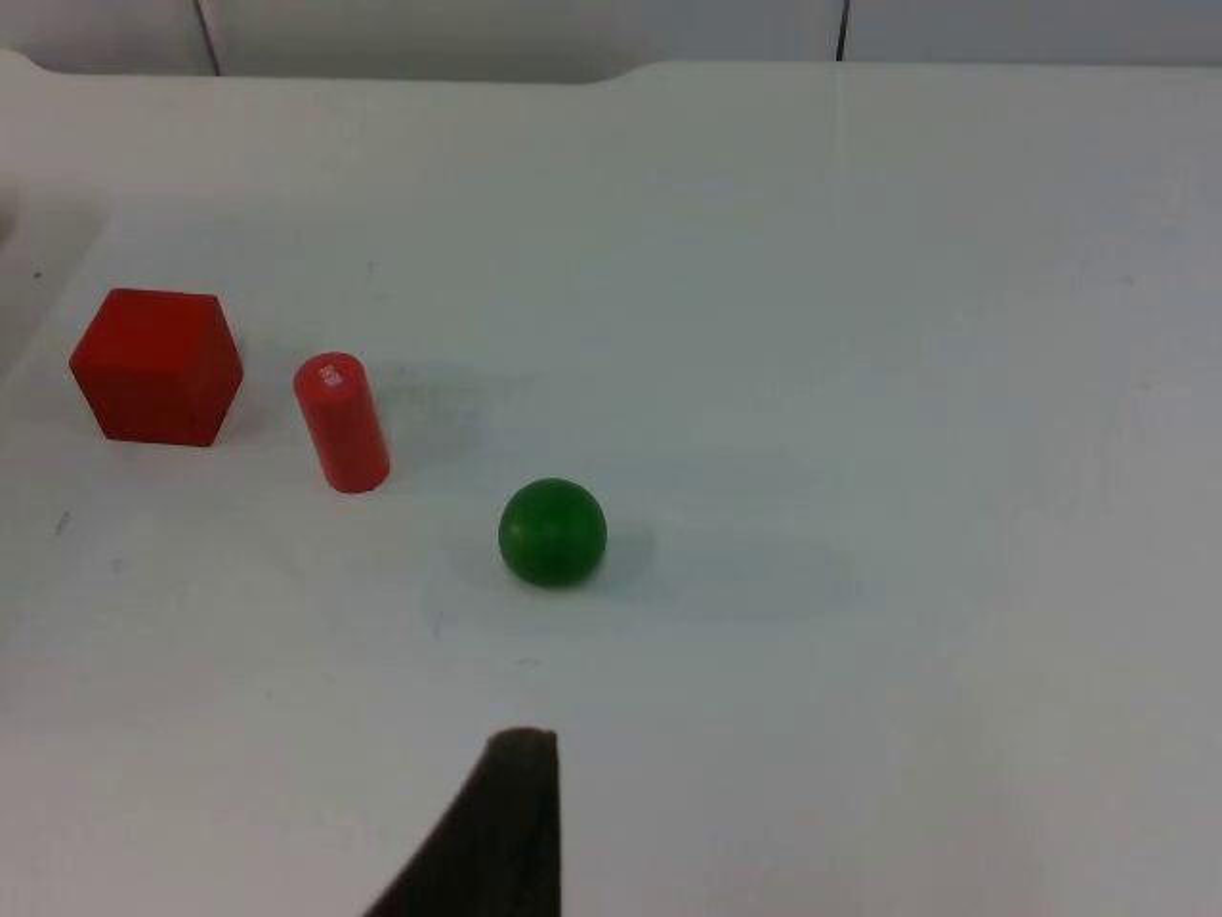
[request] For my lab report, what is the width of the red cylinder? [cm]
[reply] 2.7cm
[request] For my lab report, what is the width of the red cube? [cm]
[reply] 7.4cm
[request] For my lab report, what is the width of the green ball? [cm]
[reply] 4.2cm
